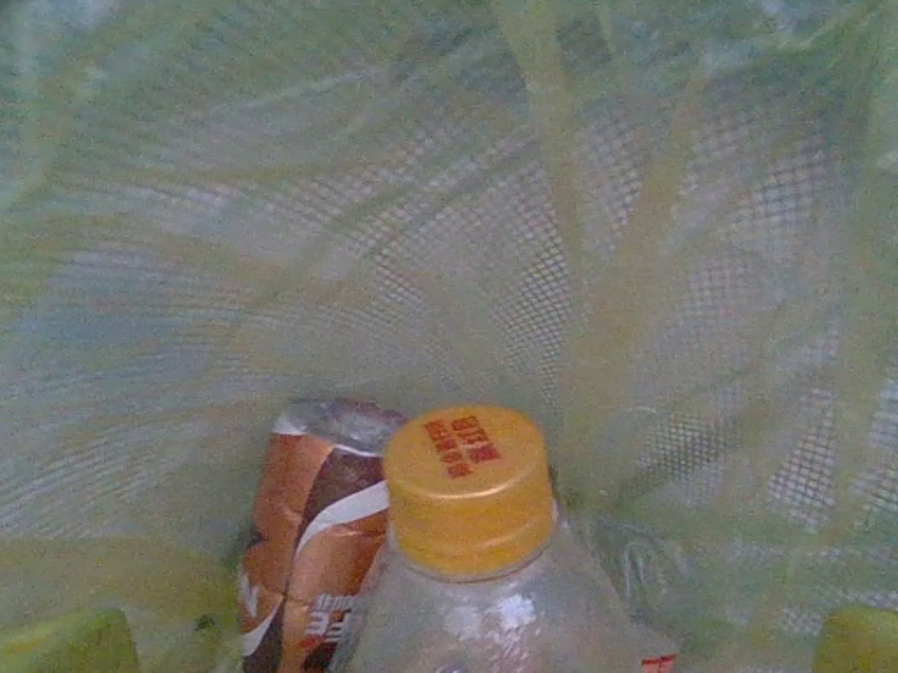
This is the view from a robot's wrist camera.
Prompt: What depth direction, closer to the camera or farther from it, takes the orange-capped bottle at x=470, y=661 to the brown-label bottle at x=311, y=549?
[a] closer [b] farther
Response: [b] farther

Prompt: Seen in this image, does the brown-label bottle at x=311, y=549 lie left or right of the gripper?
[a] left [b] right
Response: [a] left

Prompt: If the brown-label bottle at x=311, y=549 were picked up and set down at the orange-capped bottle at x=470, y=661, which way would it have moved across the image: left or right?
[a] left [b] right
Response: [b] right

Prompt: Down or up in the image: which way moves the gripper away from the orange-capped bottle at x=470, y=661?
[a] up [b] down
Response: [a] up

